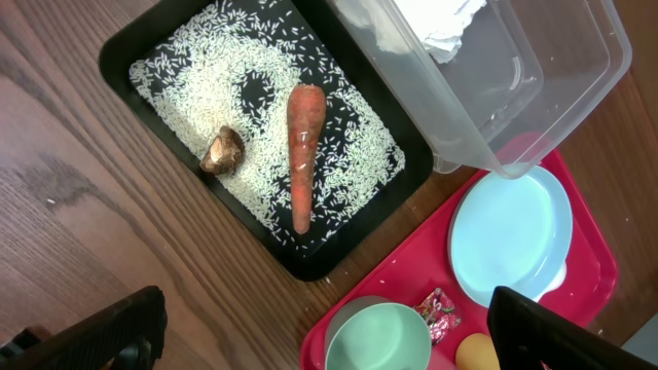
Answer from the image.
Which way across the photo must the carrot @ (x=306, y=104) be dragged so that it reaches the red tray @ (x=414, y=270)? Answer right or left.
right
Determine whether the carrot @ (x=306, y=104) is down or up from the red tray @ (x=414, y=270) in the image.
up
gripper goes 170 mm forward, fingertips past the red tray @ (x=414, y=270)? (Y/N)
N
